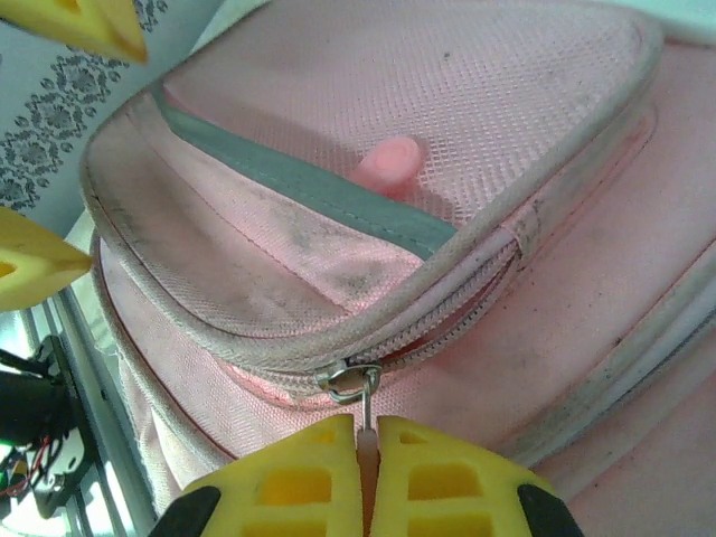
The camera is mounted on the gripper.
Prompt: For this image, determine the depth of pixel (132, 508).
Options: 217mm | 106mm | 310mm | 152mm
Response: 310mm

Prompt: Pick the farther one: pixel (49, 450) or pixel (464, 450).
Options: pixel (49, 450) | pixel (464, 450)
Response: pixel (49, 450)

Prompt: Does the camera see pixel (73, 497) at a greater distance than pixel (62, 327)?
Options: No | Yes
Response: No

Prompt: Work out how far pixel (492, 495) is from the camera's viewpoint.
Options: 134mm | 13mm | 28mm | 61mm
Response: 61mm

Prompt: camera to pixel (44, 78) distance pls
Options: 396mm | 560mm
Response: 560mm

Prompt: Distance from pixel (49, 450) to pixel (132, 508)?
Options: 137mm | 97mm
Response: 137mm

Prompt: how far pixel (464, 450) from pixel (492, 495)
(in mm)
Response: 13mm.

